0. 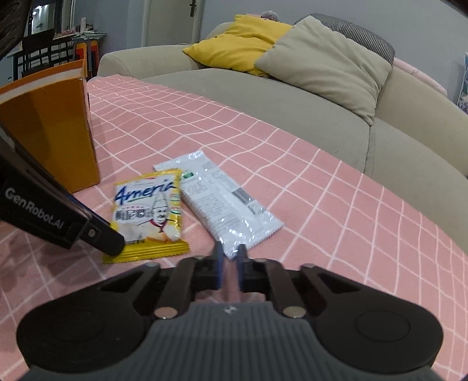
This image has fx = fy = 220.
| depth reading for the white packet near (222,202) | 7.7 inches |
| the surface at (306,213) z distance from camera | 8.3 inches |
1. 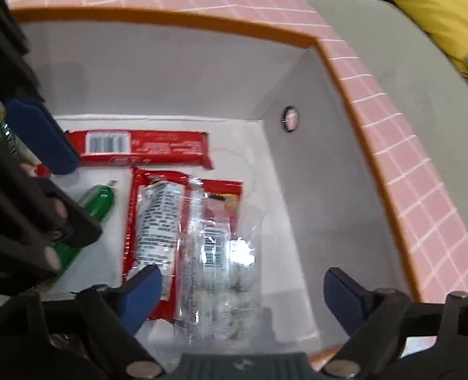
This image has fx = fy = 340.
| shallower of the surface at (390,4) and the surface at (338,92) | the surface at (338,92) |
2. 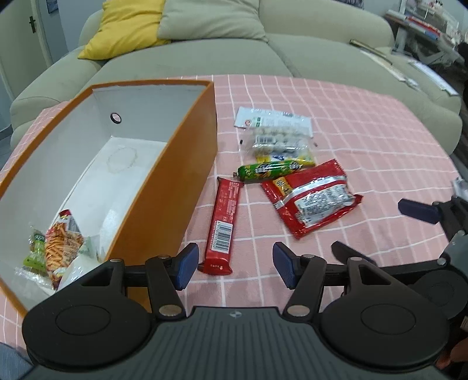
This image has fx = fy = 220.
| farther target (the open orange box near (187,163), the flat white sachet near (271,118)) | the flat white sachet |
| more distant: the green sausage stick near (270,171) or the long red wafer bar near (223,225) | the green sausage stick |
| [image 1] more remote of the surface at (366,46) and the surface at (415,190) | the surface at (366,46) |
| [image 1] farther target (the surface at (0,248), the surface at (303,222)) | the surface at (303,222) |
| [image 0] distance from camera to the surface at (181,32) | 82.9 inches |
